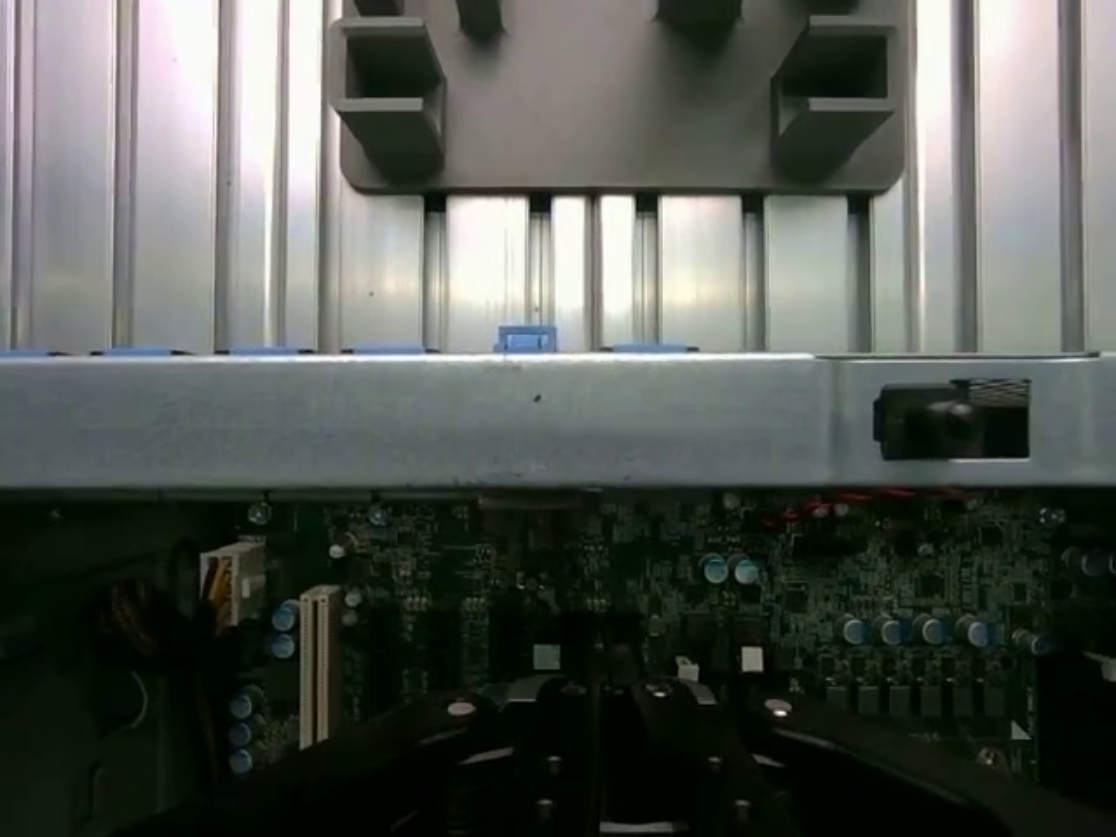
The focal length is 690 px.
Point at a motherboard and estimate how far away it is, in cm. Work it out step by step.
Pixel: (900, 605)
Endpoints: (238, 631), (1054, 633)
Span in the image = √((1054 - 238)² + (633 - 631)²) = 816 px
Real span ≈ 27.9 cm
Distance from the camera = focal length · real span / span in the image = 690 · 27.9 / 816 = 23.6 cm
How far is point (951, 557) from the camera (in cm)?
23.2
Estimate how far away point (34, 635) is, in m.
0.160
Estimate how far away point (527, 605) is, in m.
0.235
